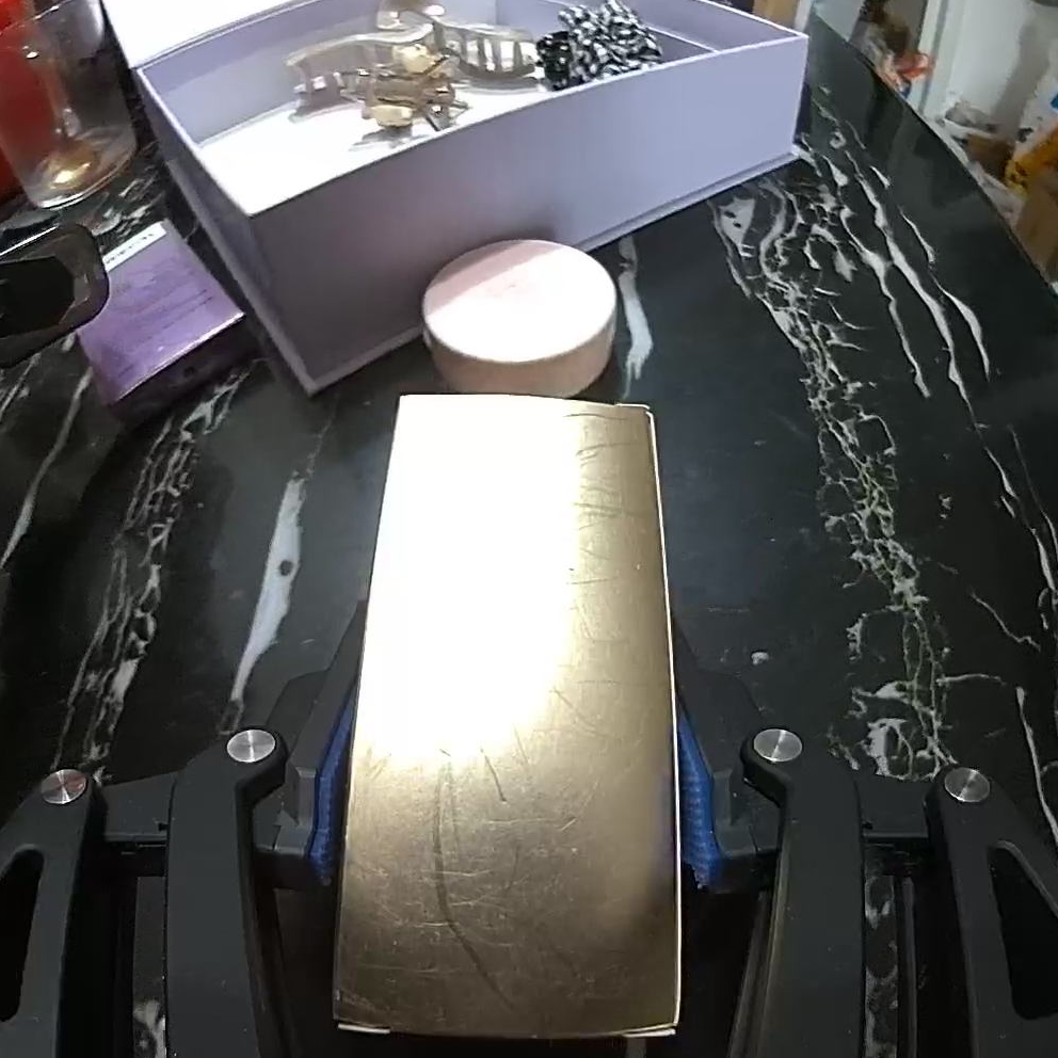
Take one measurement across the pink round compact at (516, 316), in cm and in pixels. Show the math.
True size ~ 4.8 cm
Endpoints: (423, 312), (615, 321)
Apparent size = sqrt((615 - 423)**2 + (321 - 312)**2) = 192 px
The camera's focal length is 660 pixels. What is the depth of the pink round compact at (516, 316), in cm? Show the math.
Distance = focal length * true size / apparent size = 660 * 4.8 / 192 = 16.5 cm
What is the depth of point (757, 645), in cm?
12.7
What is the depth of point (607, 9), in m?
0.250
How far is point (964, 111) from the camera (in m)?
1.493
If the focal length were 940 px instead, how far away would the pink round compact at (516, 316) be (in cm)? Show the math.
Distance = focal length * true size / apparent size = 940 * 4.8 / 192 = 23.5 cm
